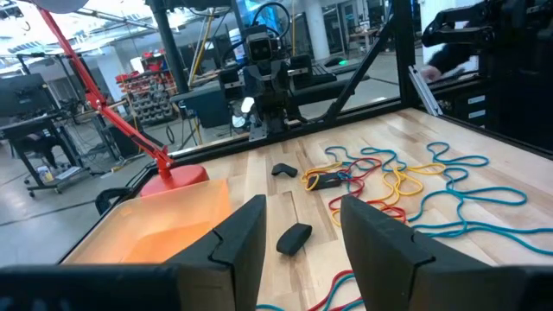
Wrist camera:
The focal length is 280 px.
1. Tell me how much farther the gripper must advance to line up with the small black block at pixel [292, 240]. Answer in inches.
6 inches
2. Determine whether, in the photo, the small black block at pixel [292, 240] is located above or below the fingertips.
below
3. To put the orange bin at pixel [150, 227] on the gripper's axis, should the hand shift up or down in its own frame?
down
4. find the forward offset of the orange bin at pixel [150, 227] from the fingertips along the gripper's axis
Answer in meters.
0.24 meters
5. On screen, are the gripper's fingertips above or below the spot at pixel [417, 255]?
above
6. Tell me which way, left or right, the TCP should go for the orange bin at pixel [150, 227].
left
